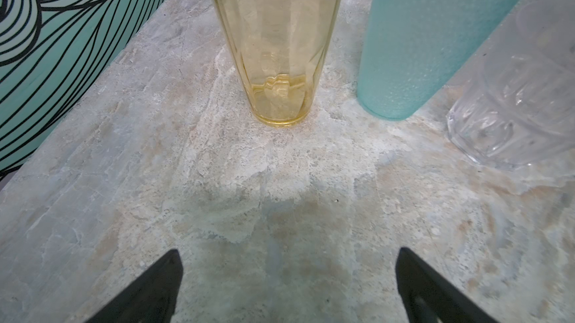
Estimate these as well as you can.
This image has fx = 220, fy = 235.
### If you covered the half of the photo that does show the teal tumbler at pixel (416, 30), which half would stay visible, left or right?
left

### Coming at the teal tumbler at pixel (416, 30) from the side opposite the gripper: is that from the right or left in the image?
right

